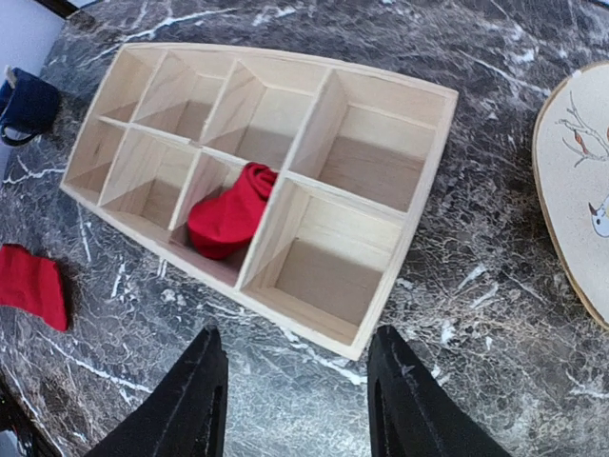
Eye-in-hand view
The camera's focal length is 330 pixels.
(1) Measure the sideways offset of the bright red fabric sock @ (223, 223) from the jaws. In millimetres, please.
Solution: 51 mm left
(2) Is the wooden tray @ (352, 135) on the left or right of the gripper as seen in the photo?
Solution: right
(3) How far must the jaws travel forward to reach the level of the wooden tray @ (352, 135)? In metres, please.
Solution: 0.177 m
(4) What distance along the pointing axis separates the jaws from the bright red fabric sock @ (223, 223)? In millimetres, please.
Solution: 130 mm
